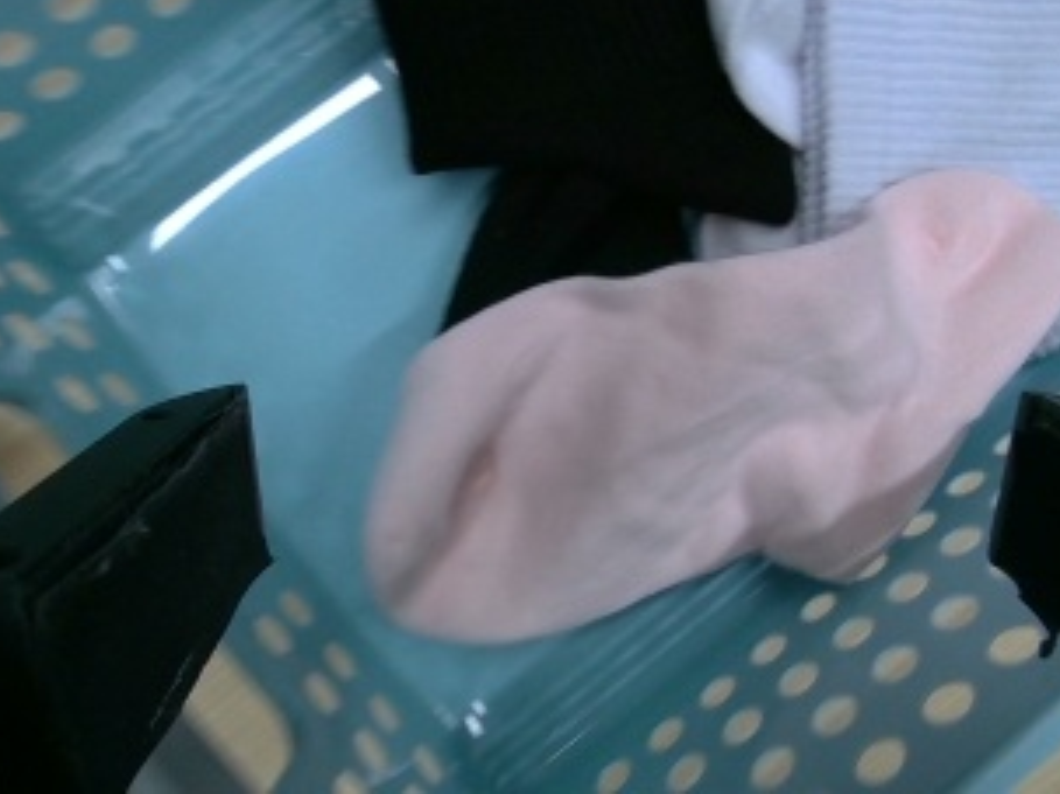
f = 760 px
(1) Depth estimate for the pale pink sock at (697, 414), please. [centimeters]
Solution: Roughly 15.7 centimeters.
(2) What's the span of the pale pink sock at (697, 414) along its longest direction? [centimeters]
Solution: It's 15.4 centimeters long.
